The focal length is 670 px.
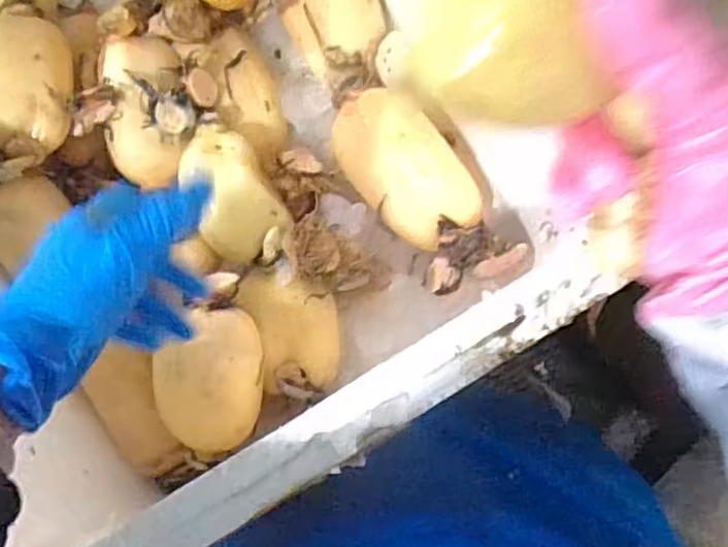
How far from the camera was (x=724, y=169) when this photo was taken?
22.1 cm

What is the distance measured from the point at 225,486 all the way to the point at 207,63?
0.375 metres

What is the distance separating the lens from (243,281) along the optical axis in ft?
1.683

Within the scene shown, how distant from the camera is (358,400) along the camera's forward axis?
32.8cm

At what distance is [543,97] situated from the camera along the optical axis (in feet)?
0.681

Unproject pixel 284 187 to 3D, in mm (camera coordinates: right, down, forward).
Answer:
(-67, -72, 561)

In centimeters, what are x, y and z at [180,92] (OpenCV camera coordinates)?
(-14.5, -14.3, 52.9)

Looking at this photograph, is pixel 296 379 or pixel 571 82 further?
pixel 296 379

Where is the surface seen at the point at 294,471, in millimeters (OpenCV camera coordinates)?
(-34, 97, 330)

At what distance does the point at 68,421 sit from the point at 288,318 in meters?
0.178

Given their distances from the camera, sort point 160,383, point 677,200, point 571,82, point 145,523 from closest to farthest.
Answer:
point 571,82 → point 677,200 → point 145,523 → point 160,383

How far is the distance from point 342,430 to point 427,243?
0.255m

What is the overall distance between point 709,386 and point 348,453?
16.2 centimetres

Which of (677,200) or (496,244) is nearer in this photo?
(677,200)

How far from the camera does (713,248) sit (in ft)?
0.765

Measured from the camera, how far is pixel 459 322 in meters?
0.330

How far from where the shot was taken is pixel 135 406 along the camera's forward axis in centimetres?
53.2

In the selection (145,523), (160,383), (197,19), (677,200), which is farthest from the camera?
(197,19)

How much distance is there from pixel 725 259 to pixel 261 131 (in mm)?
421

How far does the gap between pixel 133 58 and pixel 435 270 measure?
30.1cm

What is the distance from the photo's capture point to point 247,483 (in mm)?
328

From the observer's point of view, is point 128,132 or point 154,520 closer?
point 154,520

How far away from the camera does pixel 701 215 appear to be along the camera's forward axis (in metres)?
0.230
